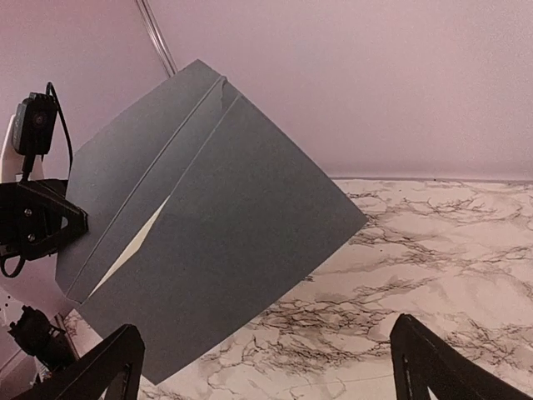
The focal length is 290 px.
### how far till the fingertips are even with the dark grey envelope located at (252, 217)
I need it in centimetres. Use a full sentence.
Measured along the approach axis, the fingertips are short of the dark grey envelope located at (252, 217) by 7.2 centimetres.

